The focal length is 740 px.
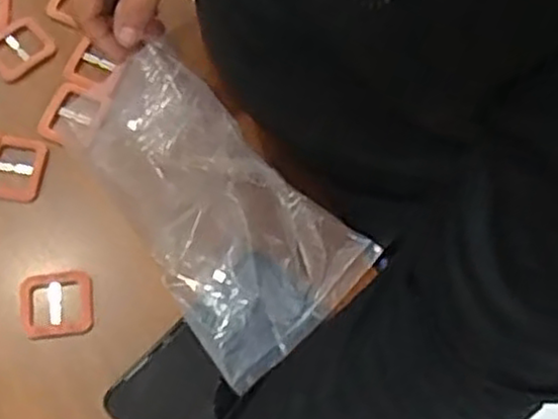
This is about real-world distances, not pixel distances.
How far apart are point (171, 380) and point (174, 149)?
6.34 inches

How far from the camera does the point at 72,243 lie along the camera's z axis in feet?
1.817

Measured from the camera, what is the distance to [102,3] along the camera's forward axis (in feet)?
1.619

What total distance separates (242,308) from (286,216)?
79mm

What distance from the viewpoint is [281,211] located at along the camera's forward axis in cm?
55.0

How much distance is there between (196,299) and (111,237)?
0.090 metres

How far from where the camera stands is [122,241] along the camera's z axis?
0.556m

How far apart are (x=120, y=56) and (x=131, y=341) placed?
0.203 m

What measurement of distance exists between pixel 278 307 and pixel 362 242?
3.34 inches

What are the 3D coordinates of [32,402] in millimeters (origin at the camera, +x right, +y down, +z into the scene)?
(-174, 136, 520)

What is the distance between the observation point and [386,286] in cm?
36.5

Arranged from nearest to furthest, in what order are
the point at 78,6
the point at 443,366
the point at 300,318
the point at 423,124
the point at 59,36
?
1. the point at 443,366
2. the point at 423,124
3. the point at 78,6
4. the point at 300,318
5. the point at 59,36

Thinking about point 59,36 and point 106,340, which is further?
point 59,36

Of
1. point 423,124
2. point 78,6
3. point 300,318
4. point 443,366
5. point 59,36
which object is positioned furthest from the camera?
point 59,36

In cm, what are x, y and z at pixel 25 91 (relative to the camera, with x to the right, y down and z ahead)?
(-20.6, -9.6, 60.0)

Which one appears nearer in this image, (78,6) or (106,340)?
(78,6)

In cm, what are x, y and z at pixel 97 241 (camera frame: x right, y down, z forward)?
(-13.7, 2.4, 55.6)

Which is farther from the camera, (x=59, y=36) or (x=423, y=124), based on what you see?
(x=59, y=36)

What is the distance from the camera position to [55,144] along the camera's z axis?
1.910ft

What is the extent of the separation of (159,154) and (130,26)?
8.7 cm

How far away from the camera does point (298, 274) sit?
0.536m

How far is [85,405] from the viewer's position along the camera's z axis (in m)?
0.520

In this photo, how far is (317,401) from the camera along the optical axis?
364 millimetres
